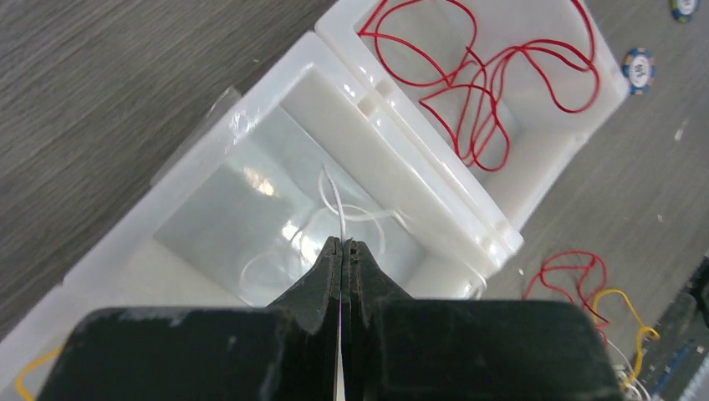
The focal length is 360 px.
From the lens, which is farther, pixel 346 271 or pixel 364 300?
pixel 346 271

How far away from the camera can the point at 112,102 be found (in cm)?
17.7

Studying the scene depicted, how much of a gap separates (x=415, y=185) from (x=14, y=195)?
18.5cm

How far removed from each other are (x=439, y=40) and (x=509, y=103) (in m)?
0.066

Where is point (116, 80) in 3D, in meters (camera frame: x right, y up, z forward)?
(-0.117, 0.060, 0.176)

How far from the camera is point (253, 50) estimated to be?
198 millimetres

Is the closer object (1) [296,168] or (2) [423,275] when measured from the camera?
(1) [296,168]

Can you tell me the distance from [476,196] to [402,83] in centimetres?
10.1

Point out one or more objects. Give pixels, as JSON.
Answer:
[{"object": "white cable", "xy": [338, 200]}]

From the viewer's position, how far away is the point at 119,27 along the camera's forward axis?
6.85 inches

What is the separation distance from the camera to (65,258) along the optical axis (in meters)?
0.177

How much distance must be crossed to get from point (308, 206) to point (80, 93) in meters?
0.127

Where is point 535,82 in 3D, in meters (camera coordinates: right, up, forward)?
(0.111, 0.073, 0.221)

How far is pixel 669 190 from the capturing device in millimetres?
360

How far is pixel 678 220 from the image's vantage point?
37.3 centimetres

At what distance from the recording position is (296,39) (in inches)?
8.12

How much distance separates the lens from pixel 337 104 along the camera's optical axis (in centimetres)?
14.4

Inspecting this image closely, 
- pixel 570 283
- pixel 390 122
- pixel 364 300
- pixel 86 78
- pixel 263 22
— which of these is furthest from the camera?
pixel 570 283
